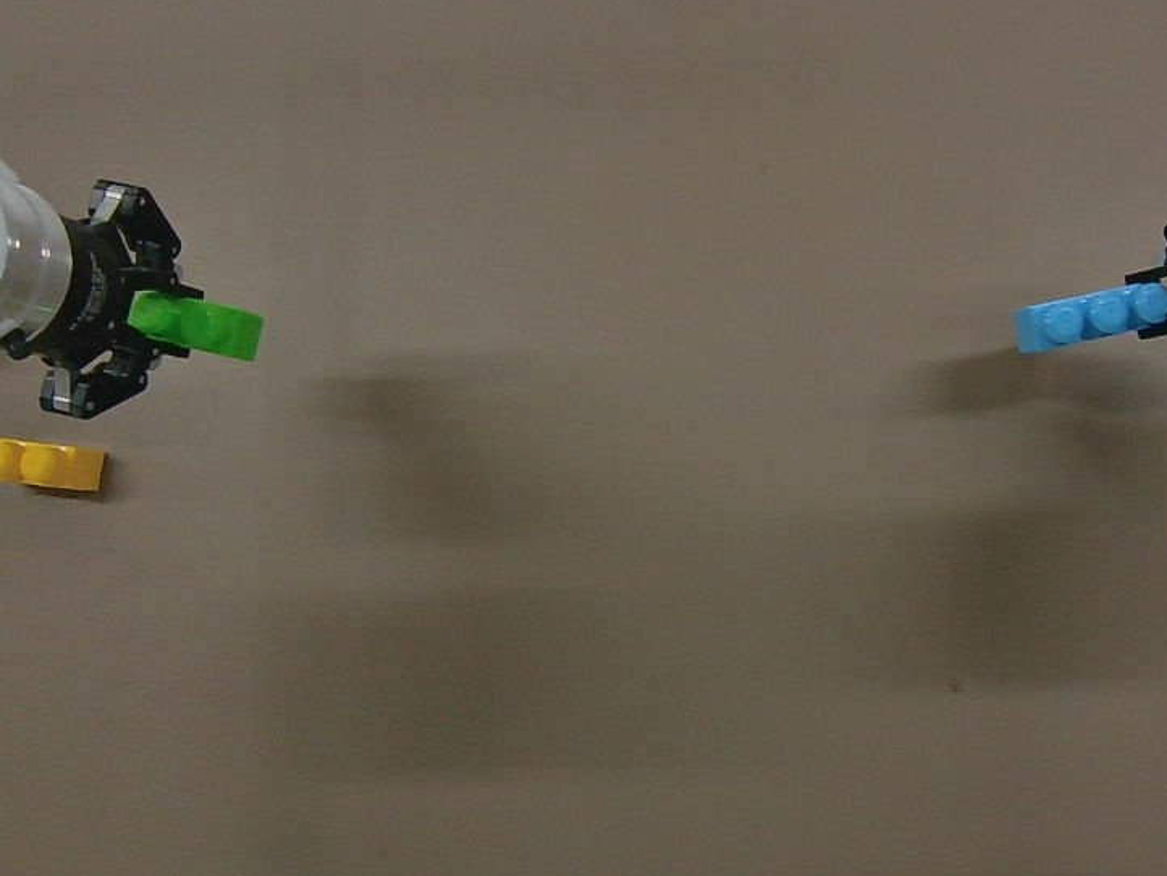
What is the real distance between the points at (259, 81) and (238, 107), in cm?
2.7
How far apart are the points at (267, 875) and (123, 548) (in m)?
0.27
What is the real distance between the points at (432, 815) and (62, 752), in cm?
27.8
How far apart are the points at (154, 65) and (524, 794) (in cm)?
64.5
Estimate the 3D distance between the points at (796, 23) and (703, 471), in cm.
36.7
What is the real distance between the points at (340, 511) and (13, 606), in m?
0.26
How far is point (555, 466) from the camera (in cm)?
85.3
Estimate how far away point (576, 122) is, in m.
0.89
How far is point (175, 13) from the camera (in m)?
0.89
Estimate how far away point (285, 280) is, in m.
0.86
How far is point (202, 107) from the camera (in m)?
0.88
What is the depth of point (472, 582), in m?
0.85
